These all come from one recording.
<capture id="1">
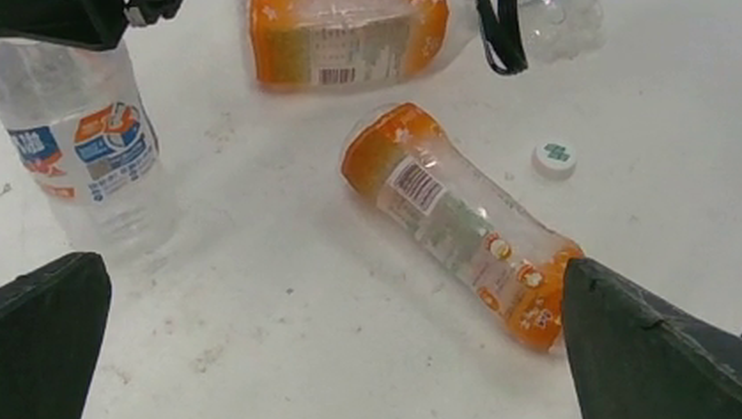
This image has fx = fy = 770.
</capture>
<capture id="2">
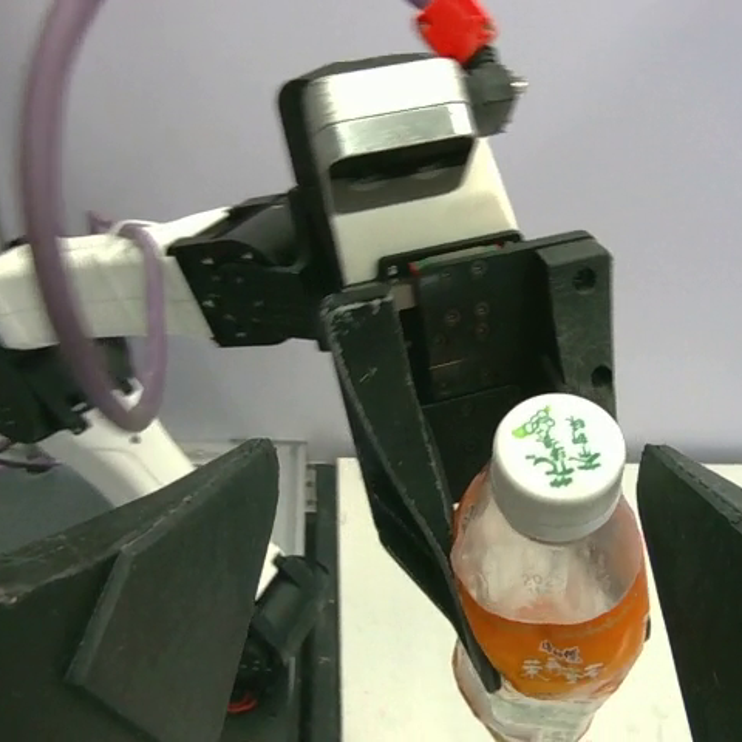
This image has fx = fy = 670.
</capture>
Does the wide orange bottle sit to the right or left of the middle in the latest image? right
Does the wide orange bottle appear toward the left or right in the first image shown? right
